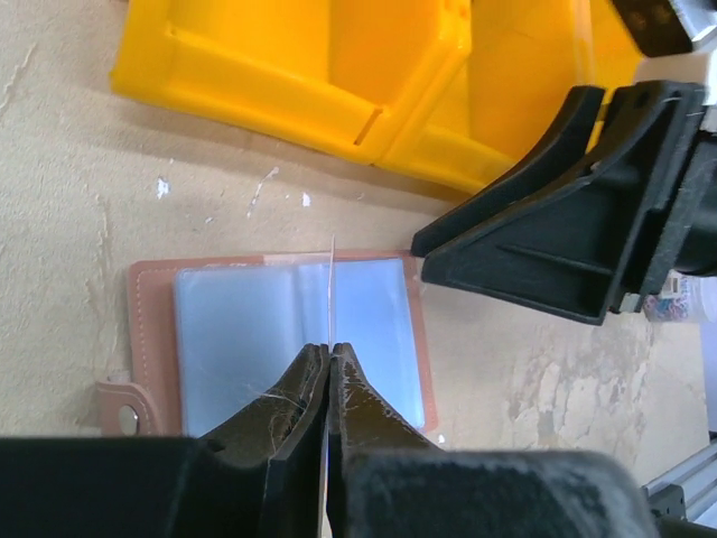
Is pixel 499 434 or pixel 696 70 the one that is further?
pixel 499 434

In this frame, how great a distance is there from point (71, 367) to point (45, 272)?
0.034m

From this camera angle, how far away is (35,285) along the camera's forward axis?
16.4cm

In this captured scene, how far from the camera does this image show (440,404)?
0.962 feet

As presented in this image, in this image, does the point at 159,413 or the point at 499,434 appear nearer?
the point at 159,413

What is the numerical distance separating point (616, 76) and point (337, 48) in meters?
0.247

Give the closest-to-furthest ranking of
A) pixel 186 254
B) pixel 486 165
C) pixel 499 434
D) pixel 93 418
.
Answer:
pixel 93 418 < pixel 186 254 < pixel 486 165 < pixel 499 434

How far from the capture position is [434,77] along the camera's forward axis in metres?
0.211

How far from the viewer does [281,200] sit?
23.3 cm

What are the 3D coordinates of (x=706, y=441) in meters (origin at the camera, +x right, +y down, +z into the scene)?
(0.446, 0.220, 0.611)

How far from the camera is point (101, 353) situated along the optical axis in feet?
0.576

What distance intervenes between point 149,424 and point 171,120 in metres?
0.122

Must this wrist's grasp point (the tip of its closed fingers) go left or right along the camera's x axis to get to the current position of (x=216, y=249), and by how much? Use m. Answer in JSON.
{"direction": "left", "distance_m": 0.053}

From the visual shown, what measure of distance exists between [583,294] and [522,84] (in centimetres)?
15.3

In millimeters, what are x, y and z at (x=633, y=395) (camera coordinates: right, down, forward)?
(275, 126, 478)

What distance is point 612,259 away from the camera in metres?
0.206

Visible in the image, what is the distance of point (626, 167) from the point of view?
0.197 m

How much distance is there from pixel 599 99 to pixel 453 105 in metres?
0.109

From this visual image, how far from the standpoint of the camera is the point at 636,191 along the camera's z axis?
0.195 m

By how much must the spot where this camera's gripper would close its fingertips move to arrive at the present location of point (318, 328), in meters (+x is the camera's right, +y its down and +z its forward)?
(-0.011, 0.002, 0.084)

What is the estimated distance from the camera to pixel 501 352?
0.337 metres

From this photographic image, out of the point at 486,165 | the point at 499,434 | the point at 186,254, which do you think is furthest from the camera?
the point at 499,434

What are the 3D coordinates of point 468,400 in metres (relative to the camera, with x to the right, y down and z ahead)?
(0.071, 0.085, 0.311)

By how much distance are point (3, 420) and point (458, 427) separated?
0.237 m

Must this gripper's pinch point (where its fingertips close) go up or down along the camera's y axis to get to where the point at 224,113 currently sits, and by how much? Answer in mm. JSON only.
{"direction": "up", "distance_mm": 86}

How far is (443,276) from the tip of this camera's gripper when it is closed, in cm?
8.9
